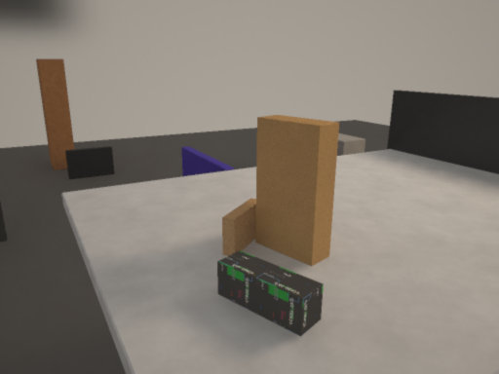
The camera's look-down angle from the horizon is 17 degrees.
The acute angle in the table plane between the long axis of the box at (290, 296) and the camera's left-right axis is 41 degrees.
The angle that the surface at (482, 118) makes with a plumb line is 0 degrees.
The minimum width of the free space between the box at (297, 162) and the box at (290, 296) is 0.098 m.
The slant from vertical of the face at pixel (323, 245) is 0 degrees.
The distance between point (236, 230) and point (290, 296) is 0.184 m.
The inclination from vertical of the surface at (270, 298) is 0 degrees.
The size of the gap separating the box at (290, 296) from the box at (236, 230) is 0.068 m.
